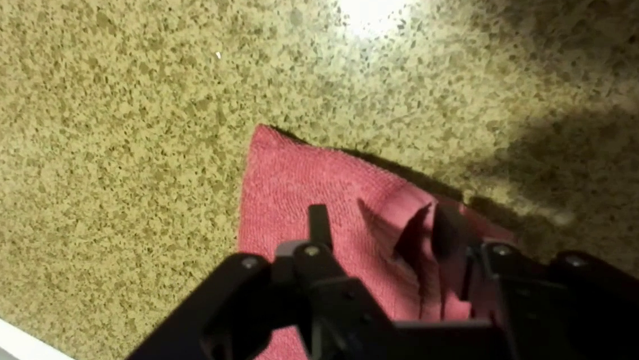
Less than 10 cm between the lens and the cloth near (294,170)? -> no
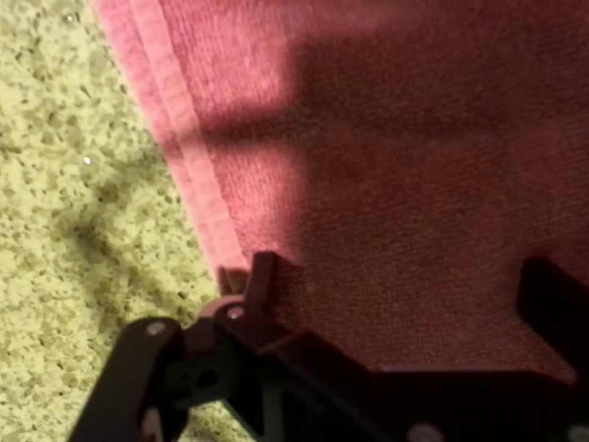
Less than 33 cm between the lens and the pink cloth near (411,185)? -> yes
